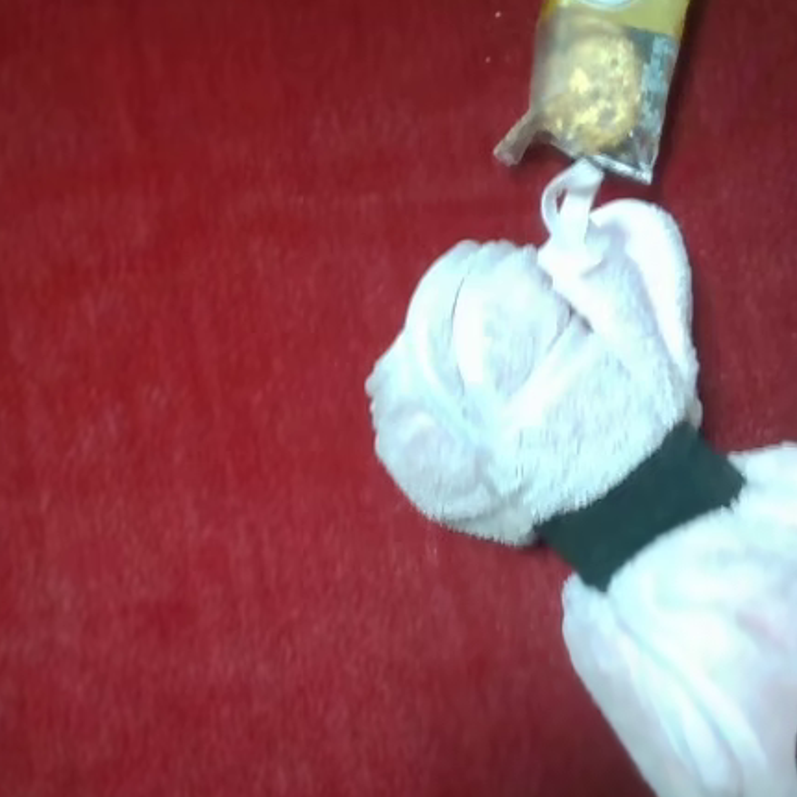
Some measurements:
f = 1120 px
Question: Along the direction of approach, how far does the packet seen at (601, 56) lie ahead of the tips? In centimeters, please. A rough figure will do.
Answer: 27

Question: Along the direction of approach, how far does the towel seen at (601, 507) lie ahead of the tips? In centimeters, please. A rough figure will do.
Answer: 17

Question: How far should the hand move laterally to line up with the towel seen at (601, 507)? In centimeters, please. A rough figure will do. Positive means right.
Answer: 8

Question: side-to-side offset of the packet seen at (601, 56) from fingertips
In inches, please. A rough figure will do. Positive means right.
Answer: 3

